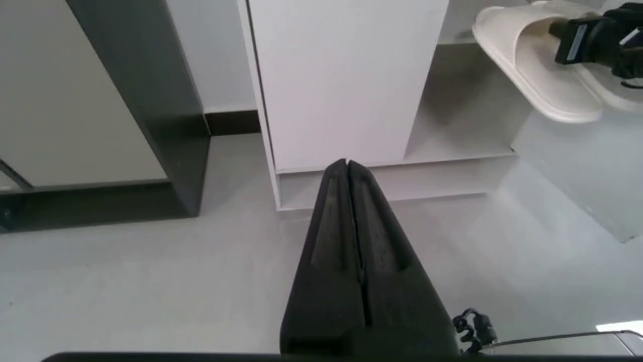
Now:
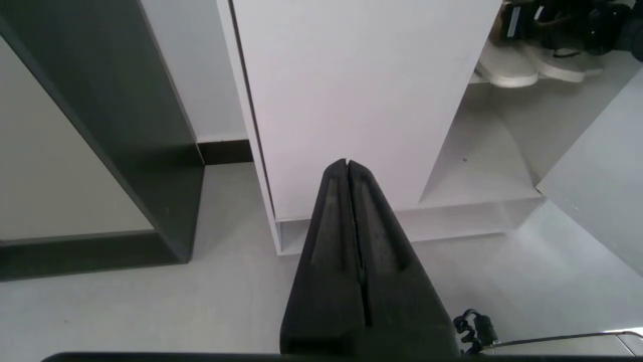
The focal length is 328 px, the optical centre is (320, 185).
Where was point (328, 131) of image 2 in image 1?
[320, 82]
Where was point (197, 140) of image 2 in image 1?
[204, 110]
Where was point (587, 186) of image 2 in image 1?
[551, 138]
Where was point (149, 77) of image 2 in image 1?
[164, 46]
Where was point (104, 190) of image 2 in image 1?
[127, 138]
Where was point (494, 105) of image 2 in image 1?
[475, 76]
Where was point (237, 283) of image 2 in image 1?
[241, 234]
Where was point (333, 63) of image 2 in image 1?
[323, 17]
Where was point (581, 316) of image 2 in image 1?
[552, 263]
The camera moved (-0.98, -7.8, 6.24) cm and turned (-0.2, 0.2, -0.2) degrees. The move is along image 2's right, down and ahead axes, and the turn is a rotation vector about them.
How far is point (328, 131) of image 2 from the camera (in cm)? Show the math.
In image 1: (320, 82)
Lens distortion: small
With the camera's turn undone = (320, 82) rotated by (0.2, -0.2, 0.2) degrees = (319, 81)
Shift in y = 81 - 131 = -50 px
Pixels from centre = 81 - 185 = -104 px
Depth = (focal length × move down - pixels from centre × move ahead) / shift = (328 × (-7.8) - (-104) × 6.24) / (-50) = (-2558.4 - (-648.96)) / (-50) = -1909.44 / (-50) = 38.2 cm
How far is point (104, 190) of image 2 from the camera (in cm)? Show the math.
In image 1: (127, 138)
Lens distortion: small
With the camera's turn undone = (127, 138) rotated by (0.2, -0.2, 0.2) degrees = (126, 136)
Shift in y = 136 - 190 = -54 px
Pixels from centre = 136 - 185 = -49 px
Depth = (focal length × move down - pixels from centre × move ahead) / shift = (328 × (-7.8) - (-49) × 6.24) / (-54) = (-2558.4 - (-305.76)) / (-54) = -2252.64 / (-54) = 41.7 cm
